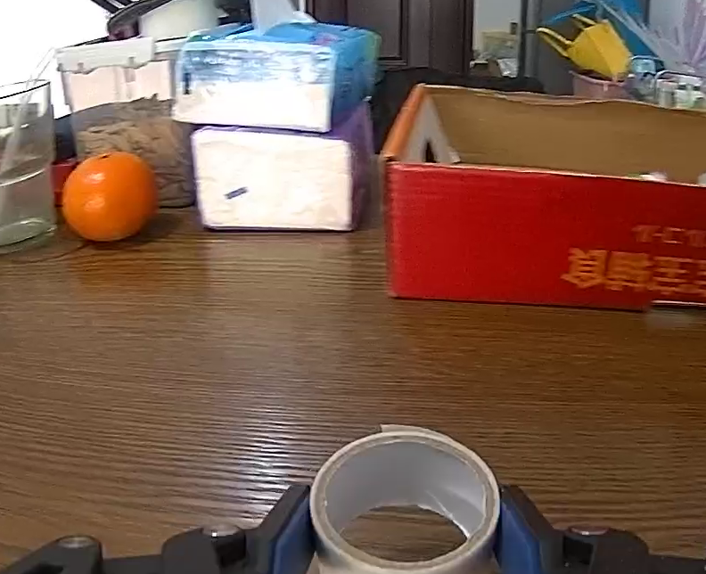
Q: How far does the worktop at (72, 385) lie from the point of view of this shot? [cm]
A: 27.1 centimetres.
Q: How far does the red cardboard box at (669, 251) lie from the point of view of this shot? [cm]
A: 29.2 centimetres.
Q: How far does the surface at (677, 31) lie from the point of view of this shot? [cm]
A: 219.8 centimetres.
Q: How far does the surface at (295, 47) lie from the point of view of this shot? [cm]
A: 36.9 centimetres.
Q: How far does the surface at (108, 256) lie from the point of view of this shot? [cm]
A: 39.5 centimetres.
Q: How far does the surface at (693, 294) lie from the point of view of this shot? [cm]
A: 30.0 centimetres.
